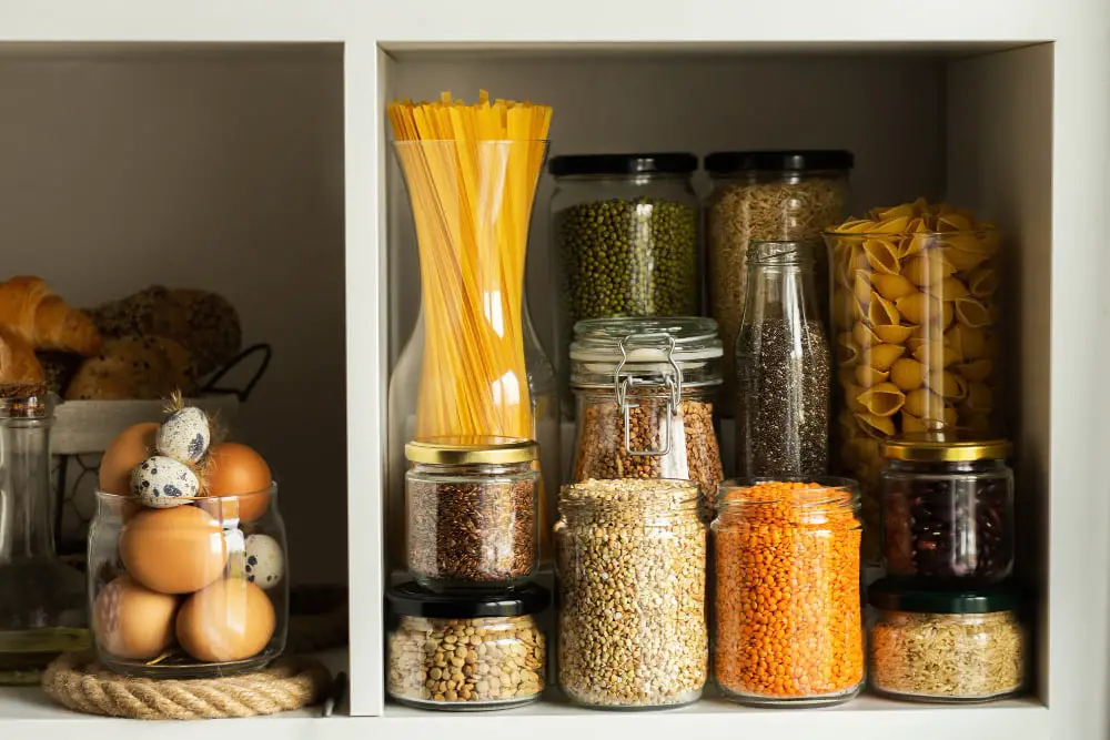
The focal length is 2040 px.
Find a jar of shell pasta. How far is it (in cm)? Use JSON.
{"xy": [911, 332], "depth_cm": 116.2}
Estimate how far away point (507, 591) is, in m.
1.12
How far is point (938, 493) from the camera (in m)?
1.13
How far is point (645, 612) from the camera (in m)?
1.10
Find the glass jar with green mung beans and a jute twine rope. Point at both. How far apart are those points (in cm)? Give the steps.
Glass jar with green mung beans: at (624, 239), depth ≈ 120.7 cm
Jute twine rope: at (184, 695), depth ≈ 110.6 cm
Offset across the image ≈ 35.0 cm
Depth offset = 120.7 - 110.6 = 10.1 cm
Distance = √(offset across the image² + depth offset²) = √(35.0² + 10.1²) = 36.4 cm
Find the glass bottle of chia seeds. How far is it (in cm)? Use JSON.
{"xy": [783, 365], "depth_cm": 117.1}
